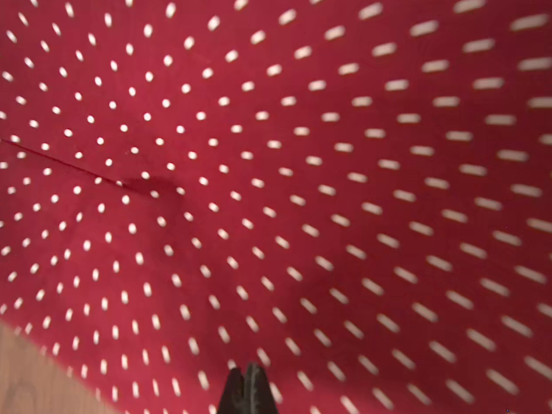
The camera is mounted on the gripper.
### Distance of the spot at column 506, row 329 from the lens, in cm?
About 11.6 cm from the camera.

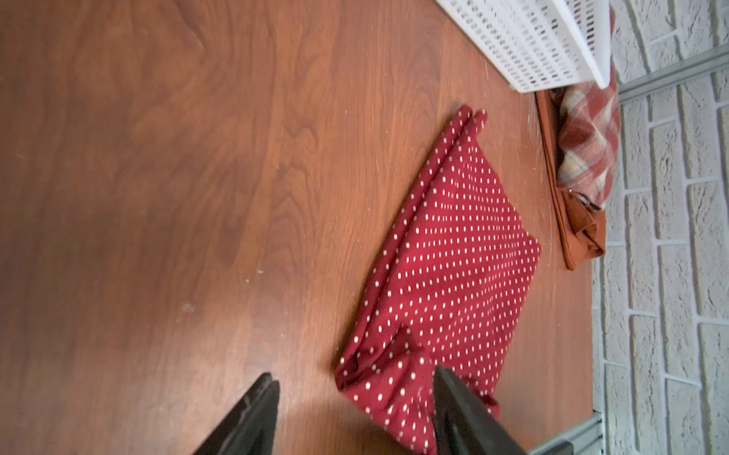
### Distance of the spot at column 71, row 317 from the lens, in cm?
About 12.5 cm from the camera.

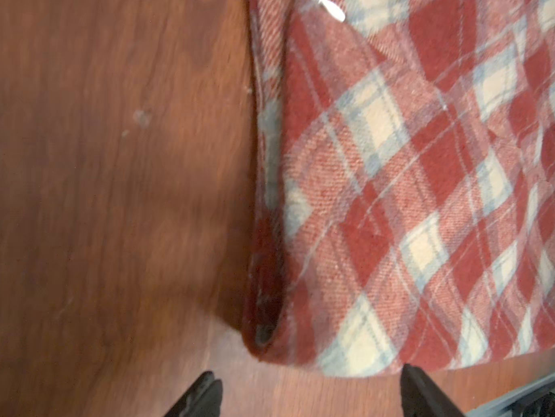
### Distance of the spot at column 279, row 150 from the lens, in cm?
About 12.4 cm from the camera.

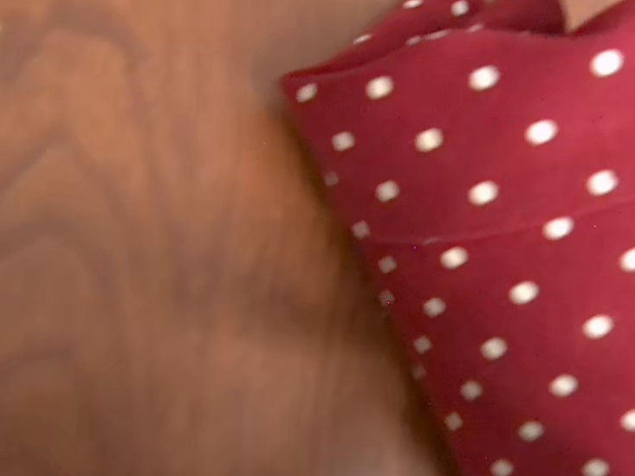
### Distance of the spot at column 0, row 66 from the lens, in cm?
About 10.5 cm from the camera.

